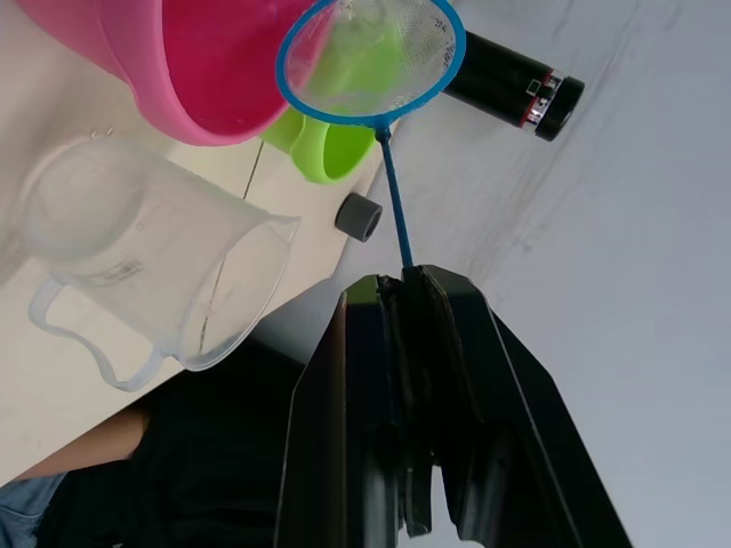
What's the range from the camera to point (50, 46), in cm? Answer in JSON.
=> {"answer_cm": 17.9}
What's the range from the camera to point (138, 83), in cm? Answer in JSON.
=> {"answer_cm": 13.9}
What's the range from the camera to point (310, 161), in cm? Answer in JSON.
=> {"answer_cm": 28.8}
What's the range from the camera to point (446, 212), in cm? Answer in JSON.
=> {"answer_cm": 72.4}
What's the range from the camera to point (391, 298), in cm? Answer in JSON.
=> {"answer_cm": 8.3}
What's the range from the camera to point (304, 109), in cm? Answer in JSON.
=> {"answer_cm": 16.9}
